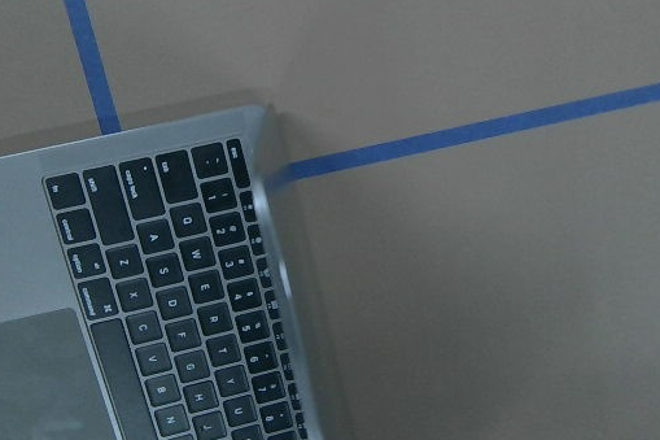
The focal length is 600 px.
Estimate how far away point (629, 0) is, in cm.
33.0
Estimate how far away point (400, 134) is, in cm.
33.0
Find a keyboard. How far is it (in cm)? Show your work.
Position in the image: (158, 232)
Edge pixels: (95, 347), (278, 306)
Size in the image = sqrt((278 - 95)**2 + (347 - 306)**2) = 188 px
Actual size ~ 9.6 cm
Distance from the camera = focal length * actual size / size in the image = 600 * 9.6 / 188 = 30.6 cm
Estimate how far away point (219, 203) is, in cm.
30.8
